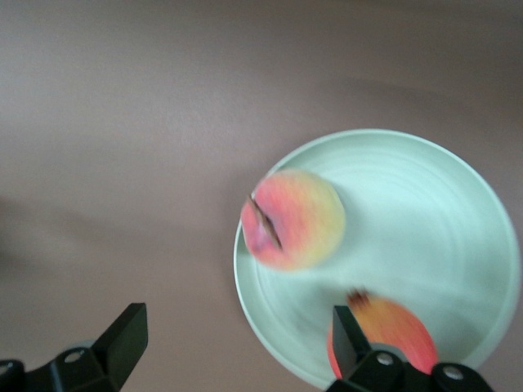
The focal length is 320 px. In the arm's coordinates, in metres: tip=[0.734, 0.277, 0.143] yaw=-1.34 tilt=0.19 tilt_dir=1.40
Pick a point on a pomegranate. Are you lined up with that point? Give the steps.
Pomegranate: pixel (384, 331)
Where the gripper would land: (277, 252)
Error right in the picture ≈ 0.087 m
Error up in the picture ≈ -0.043 m
Picture right, in the arm's axes = (cos(yaw), sin(yaw)) = (cos(-1.34), sin(-1.34)) = (0.229, -0.973)
Picture up, in the arm's axes = (-sin(yaw), cos(yaw)) = (0.973, 0.229)
Move = error right · picture right + error up · picture up = 0.087 · (0.229, -0.973) + (-0.043) · (0.973, 0.229) = (-0.022, -0.094) m
Goal = tip + move = (0.734, 0.277) + (-0.022, -0.094) = (0.712, 0.183) m
Length of the move = √((-0.022)² + (-0.094)²) = 0.097 m
Lined up (within 0.02 m)? 0.097 ≥ 0.02, so no
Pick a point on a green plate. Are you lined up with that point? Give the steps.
Green plate: pixel (425, 211)
Where the gripper would land: (277, 252)
Error right in the picture ≈ 0.133 m
Error up in the picture ≈ 0.040 m
Picture right, in the arm's axes = (cos(yaw), sin(yaw)) = (cos(-1.34), sin(-1.34)) = (0.229, -0.973)
Picture up, in the arm's axes = (-sin(yaw), cos(yaw)) = (0.973, 0.229)
Move = error right · picture right + error up · picture up = 0.133 · (0.229, -0.973) + 0.040 · (0.973, 0.229) = (0.069, -0.120) m
Goal = tip + move = (0.734, 0.277) + (0.069, -0.120) = (0.803, 0.157) m
Length of the move = √(0.069² + (-0.120)²) = 0.138 m
Lined up (within 0.02 m)? 0.138 ≥ 0.02, so no
